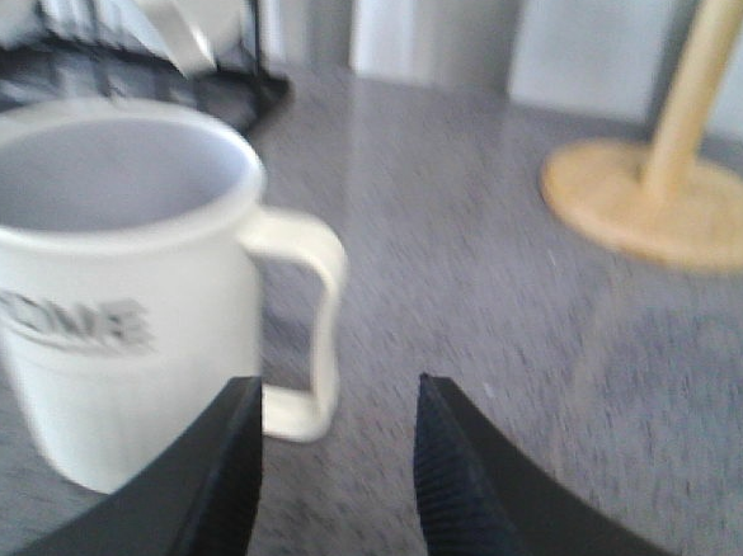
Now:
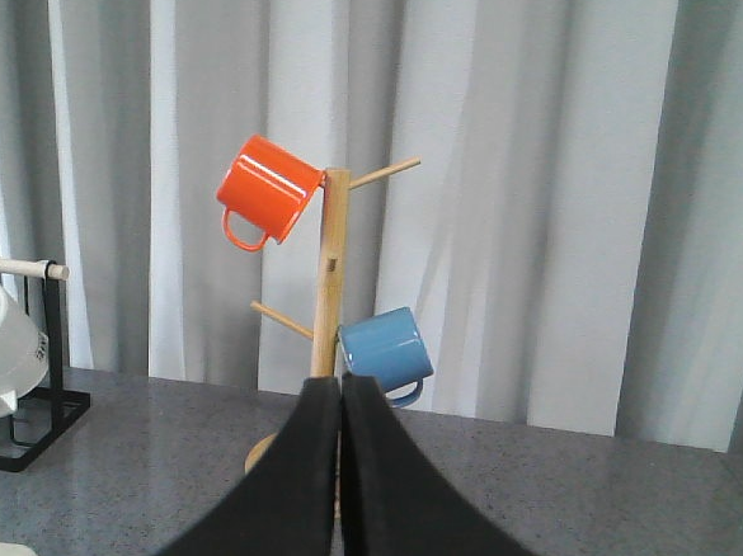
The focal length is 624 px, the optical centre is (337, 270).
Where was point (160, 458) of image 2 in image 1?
[406, 165]
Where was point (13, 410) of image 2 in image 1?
[209, 65]
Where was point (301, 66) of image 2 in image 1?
out of view
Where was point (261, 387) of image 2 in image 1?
[514, 95]
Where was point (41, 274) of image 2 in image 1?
out of view
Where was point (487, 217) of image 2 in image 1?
out of view
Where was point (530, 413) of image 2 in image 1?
out of view
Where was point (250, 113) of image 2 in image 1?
out of view
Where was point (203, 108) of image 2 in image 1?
out of view
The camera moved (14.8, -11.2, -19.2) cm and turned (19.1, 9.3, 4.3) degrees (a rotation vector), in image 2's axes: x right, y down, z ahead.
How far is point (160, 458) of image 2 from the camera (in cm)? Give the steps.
In image 1: (406, 165)
Lens distortion: small
Without the rotation = (406, 165) rotated by (-19.1, -9.3, -4.3) degrees = (303, 374)
Parallax in x = 303 - 160 = 143 px
Pixels from centre = 303 - 337 = -34 px
Depth = (focal length · move right - pixels from centre · move ahead) / parallax = (624 · 14.8 - (-34) · (-19.2)) / 143 = (9235.2 - 652.8) / 143 = 8582.4 / 143 = 60.0 cm
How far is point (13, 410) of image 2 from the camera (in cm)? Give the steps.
In image 1: (209, 65)
Lens distortion: small
Without the rotation = (209, 65) rotated by (-19.1, -9.3, -4.3) degrees = (100, 290)
Parallax in y = 290 - 410 = -120 px
Pixels from centre = 290 - 270 = 20 px
Depth = (focal length · move down - pixels from centre · move ahead) / parallax = (624 · (-11.2) - 20 · (-19.2)) / (-120) = (-6988.8 - (-384)) / (-120) = -6604.8 / (-120) = 55.0 cm
